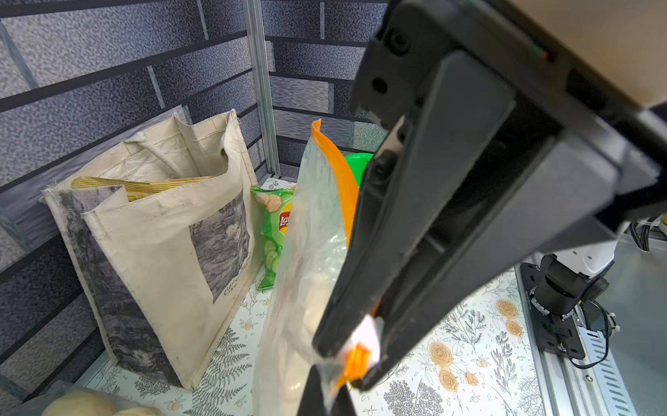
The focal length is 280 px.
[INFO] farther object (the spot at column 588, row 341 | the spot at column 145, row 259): the spot at column 588, row 341
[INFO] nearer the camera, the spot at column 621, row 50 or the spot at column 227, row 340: the spot at column 621, row 50
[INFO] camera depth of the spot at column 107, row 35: 43.1 cm
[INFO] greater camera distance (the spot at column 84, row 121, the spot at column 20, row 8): the spot at column 84, row 121
